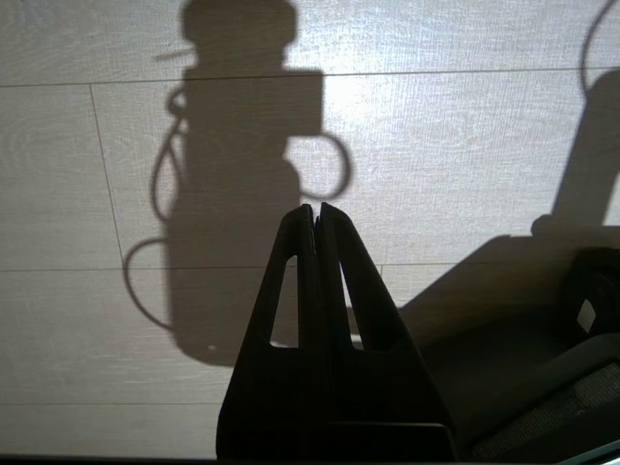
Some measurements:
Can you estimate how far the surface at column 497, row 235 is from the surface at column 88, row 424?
My estimate is 0.568 metres.
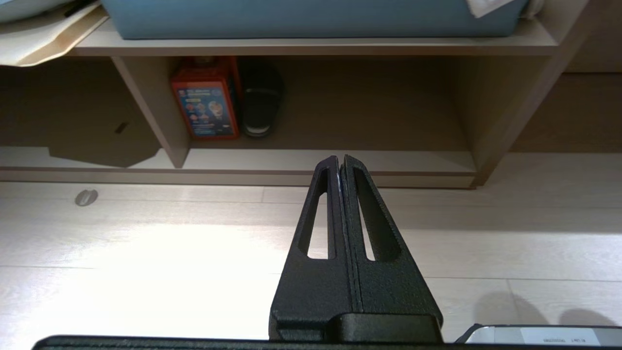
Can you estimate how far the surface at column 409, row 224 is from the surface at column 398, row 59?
My estimate is 0.601 metres.
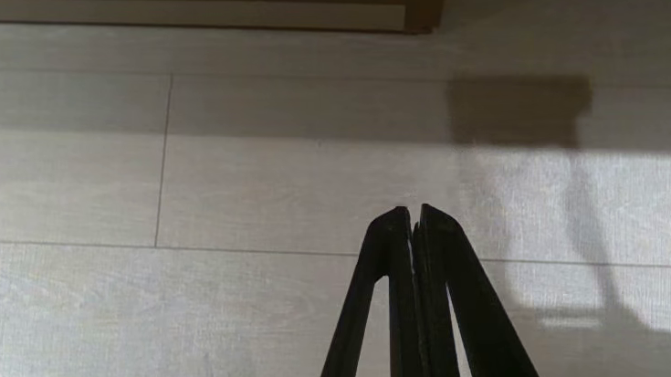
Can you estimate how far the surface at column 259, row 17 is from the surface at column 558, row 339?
My estimate is 0.463 metres.
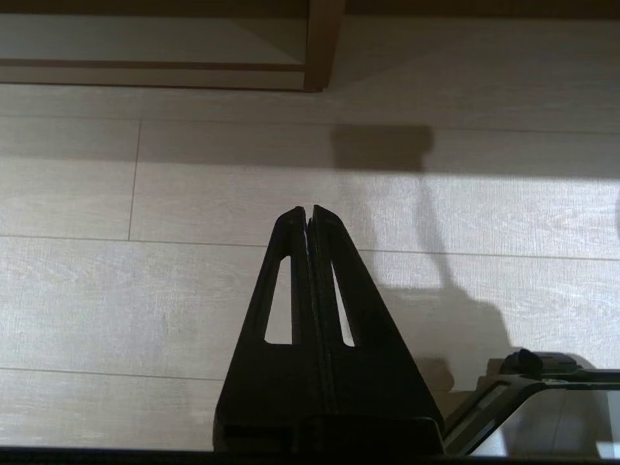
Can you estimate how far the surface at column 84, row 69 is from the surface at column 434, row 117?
My estimate is 0.540 metres.
